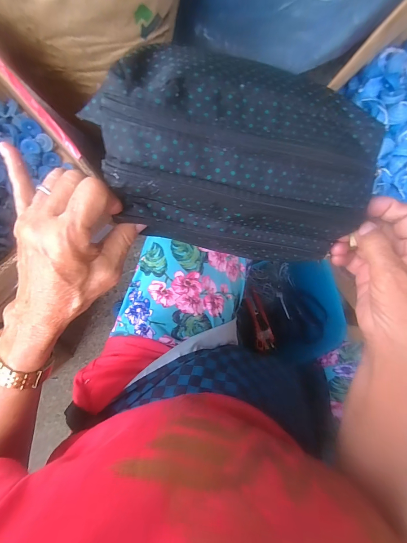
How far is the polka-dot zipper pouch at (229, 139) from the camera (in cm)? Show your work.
Opposite edges: (78, 115), (373, 185)
Real size ≈ 24.5 cm
Size in pixels = √((373 - 78)² + (185 - 115)²) = 303 px
Focal length ≈ 290 px
Depth = focal length × real size / size in pixels = 290 × 24.5 / 303 = 23.4 cm
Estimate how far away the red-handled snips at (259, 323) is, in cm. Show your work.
Opposite edges: (252, 287), (266, 351)
Real size ≈ 12.6 cm
Size in pixels = √((266 - 252)² + (351 - 287)²) = 66 px
Depth = focal length × real size / size in pixels = 290 × 12.6 / 66 = 55.4 cm
